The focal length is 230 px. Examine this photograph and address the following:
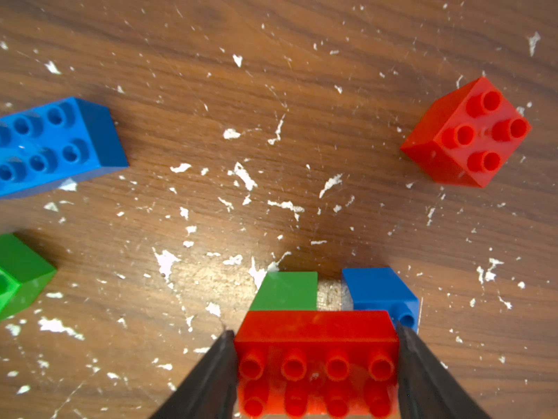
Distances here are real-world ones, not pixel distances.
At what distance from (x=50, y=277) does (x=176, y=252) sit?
7.5cm

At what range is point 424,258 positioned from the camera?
136 mm

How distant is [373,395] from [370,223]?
8.1 centimetres

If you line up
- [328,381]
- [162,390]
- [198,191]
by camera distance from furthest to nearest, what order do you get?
1. [162,390]
2. [198,191]
3. [328,381]

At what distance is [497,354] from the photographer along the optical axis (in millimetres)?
140

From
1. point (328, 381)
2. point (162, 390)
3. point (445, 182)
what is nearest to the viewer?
point (328, 381)

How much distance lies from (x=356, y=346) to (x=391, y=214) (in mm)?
80

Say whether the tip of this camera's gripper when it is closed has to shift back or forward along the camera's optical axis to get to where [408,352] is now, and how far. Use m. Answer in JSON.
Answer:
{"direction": "back", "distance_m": 0.019}

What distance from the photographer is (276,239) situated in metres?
0.143

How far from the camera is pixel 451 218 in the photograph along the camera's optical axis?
131 millimetres

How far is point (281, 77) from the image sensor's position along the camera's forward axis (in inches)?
5.13

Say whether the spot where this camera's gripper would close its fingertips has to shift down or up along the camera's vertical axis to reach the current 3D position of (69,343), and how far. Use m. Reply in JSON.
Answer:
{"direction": "down", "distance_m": 0.027}

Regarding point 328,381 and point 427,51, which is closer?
point 328,381

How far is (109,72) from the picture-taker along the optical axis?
14.0cm

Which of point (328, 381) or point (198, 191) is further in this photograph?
point (198, 191)

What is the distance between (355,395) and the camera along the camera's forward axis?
0.271ft

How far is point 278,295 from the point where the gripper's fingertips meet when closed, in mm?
31

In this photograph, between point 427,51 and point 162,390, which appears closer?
point 427,51

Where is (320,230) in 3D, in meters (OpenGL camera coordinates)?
(0.026, -0.012, -0.140)

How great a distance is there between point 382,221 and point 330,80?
0.081m

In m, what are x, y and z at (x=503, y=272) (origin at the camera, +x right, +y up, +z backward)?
(0.143, -0.038, -0.132)

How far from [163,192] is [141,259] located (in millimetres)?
41

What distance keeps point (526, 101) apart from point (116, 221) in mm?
247

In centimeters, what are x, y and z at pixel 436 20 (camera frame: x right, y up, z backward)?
(8.5, 9.6, -11.8)

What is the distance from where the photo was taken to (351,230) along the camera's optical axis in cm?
13.8

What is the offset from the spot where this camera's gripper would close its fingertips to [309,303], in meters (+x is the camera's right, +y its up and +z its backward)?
(0.002, 0.009, -0.019)

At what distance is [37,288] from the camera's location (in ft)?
0.511
